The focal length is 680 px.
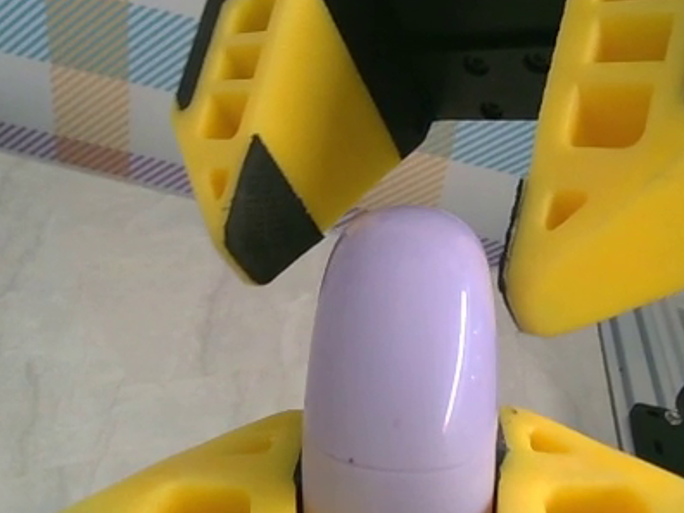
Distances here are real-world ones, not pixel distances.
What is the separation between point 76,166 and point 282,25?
29.26 inches

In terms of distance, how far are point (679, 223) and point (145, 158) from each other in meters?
0.753

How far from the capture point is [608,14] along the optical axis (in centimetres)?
9.5

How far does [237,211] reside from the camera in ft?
0.400

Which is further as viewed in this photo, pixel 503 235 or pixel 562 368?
pixel 503 235

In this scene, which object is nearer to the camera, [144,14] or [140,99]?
[144,14]

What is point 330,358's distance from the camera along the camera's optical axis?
0.223 feet

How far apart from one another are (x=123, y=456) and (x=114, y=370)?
7.6 centimetres

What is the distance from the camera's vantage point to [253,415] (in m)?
0.520

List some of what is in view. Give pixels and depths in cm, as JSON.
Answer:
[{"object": "lilac charging case", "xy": [396, 405], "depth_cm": 6.3}]

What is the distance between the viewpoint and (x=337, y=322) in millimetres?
69

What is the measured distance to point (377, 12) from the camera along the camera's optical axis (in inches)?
6.15

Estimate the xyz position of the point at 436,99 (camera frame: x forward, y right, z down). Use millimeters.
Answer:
(177, 25, -42)

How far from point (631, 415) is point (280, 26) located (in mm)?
538

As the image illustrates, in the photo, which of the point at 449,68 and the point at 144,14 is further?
the point at 144,14

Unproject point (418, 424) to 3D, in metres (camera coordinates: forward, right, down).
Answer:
(0.062, 0.007, 0.015)

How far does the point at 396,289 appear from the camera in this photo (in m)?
0.067

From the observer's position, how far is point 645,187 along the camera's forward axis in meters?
0.085
